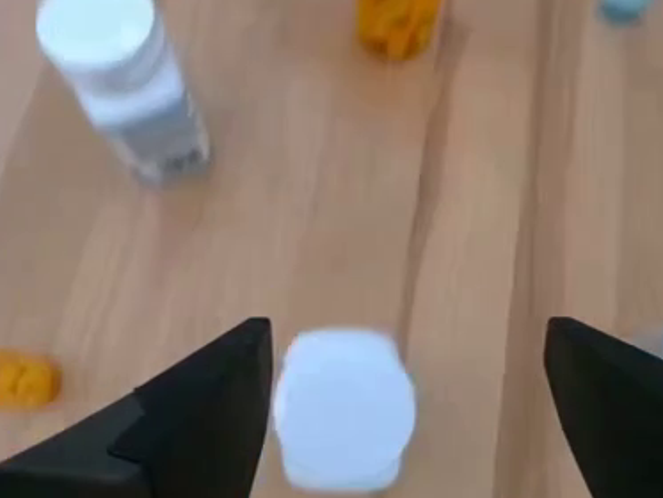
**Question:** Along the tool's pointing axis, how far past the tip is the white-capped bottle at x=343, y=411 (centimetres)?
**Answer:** 3.5

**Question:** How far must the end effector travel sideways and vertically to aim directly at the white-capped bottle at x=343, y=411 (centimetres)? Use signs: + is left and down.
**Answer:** [+1.3, +4.0]

